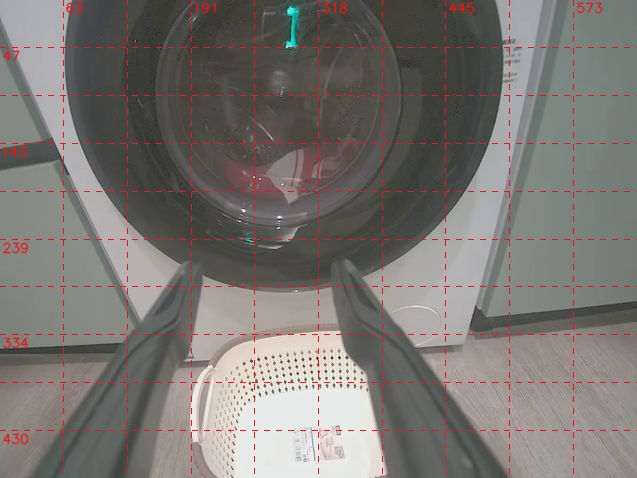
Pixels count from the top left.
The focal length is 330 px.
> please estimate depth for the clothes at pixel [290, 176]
about 54.4 centimetres
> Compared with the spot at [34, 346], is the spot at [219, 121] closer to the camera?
yes
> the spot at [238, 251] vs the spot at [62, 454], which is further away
the spot at [238, 251]
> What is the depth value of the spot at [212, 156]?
about 50.6 centimetres
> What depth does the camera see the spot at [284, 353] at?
about 57.5 centimetres
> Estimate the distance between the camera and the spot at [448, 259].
about 55.4 centimetres
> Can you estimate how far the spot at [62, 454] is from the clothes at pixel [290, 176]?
about 51.5 centimetres
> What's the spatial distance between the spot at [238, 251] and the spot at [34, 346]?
about 57.2 centimetres
